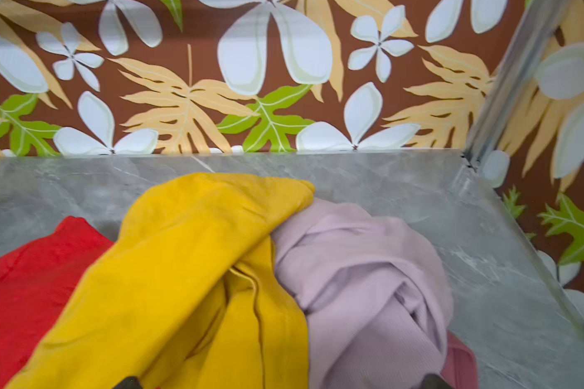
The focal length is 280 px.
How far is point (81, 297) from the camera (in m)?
0.199
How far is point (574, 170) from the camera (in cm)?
35.8
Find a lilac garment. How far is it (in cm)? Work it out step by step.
Position in the image: (360, 273)
Endpoints: (310, 352), (449, 321)
Size in the image = √((449 - 310)² + (352 - 321)²) = 142 px
Physical size ≈ 9.9 cm
Distance from the camera = focal length · physical size / size in the image = 280 · 9.9 / 142 = 19.5 cm
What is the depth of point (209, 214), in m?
0.239
